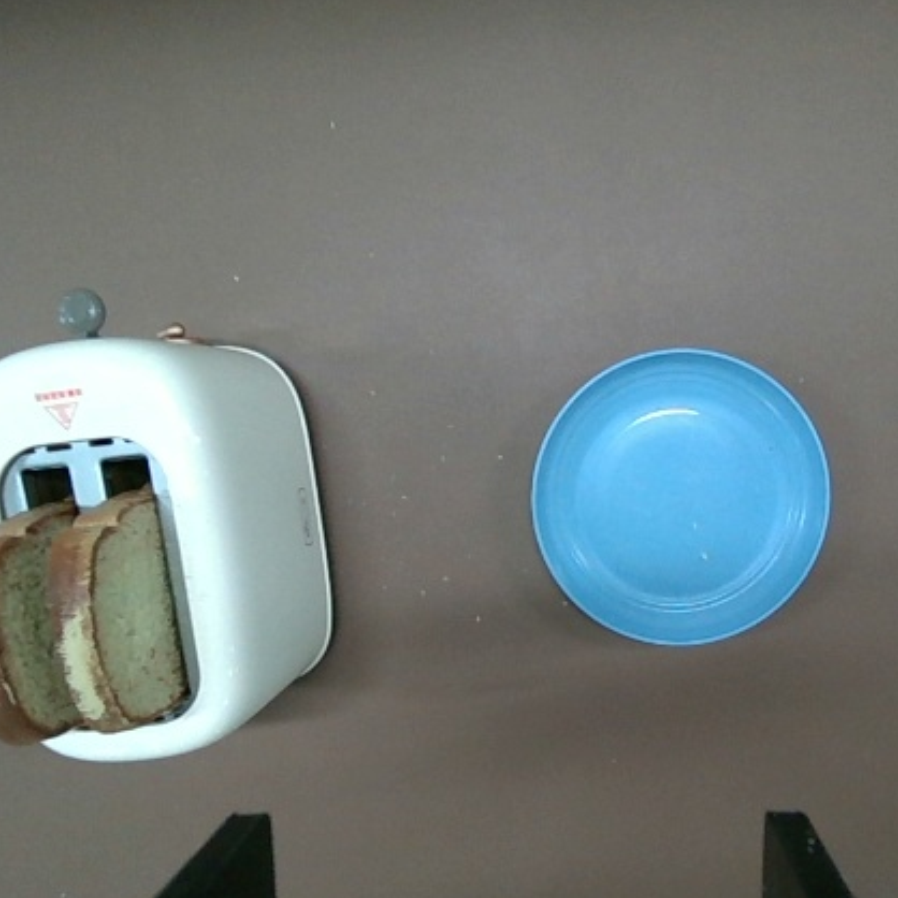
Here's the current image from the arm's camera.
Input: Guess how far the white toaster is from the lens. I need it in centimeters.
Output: 46.1 centimeters
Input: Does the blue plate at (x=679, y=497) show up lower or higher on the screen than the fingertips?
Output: higher
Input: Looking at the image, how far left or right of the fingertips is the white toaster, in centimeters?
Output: 17.1 centimeters to the left
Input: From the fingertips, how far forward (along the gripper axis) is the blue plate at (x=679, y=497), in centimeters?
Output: 41.1 centimeters
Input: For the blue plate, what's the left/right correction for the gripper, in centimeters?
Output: 8.2 centimeters to the right
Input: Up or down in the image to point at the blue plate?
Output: up
